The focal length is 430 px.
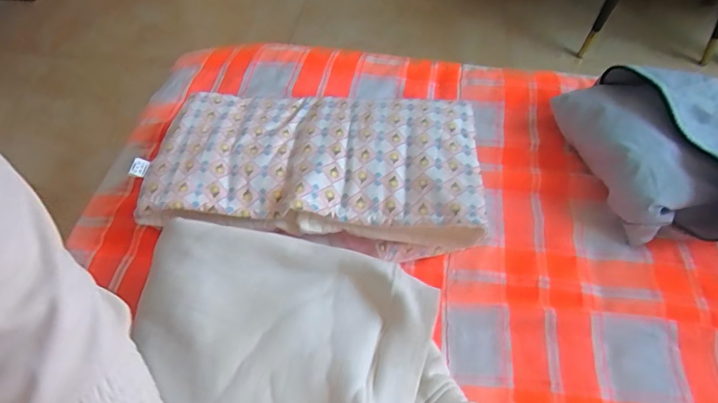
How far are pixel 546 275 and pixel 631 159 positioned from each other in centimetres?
17.6

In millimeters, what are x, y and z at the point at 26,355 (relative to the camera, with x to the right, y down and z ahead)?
(-171, 79, 220)

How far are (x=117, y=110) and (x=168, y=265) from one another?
1082 mm

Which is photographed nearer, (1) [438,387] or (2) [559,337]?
(1) [438,387]

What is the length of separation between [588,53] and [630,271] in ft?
4.06

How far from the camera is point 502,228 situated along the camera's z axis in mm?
547

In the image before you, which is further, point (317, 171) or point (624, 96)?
point (624, 96)

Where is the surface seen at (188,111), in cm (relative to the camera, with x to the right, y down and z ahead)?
(-22.9, -12.1, 57.5)

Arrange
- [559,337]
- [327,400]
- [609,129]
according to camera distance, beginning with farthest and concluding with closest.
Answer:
[609,129]
[559,337]
[327,400]

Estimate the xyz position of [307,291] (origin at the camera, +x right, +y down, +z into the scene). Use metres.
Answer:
(-0.051, 0.089, 0.423)

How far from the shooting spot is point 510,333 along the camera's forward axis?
1.538ft

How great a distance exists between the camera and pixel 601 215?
0.55 metres

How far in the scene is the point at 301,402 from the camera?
1.211 ft

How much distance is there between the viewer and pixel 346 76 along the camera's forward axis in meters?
0.69

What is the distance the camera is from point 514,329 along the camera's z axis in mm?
471

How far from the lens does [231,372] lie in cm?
38.2

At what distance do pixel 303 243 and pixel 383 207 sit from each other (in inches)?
3.98

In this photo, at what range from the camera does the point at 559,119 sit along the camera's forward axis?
0.61m

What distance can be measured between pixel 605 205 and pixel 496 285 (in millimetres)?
192

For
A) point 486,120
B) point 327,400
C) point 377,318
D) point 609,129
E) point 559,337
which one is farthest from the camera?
point 486,120

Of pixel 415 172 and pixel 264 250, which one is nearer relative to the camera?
pixel 264 250

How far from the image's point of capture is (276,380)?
380 mm

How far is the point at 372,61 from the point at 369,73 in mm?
36
